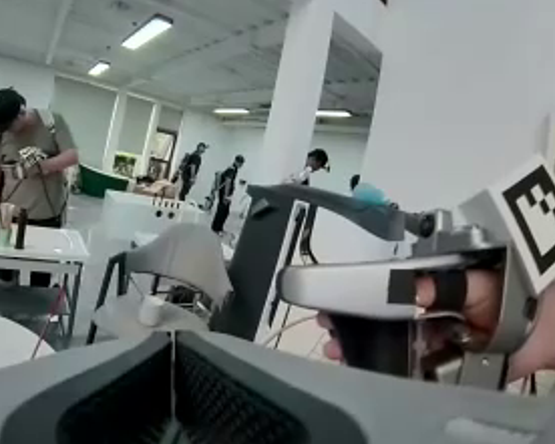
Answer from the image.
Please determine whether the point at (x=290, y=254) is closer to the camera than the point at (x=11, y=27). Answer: yes
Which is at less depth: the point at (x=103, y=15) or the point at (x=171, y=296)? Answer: Weighing the point at (x=103, y=15) against the point at (x=171, y=296) for camera distance, the nearer is the point at (x=171, y=296).
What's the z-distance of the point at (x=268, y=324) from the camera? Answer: The estimated depth of the point at (x=268, y=324) from the camera is 1.36 meters.
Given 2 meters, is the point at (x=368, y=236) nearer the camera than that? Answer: yes
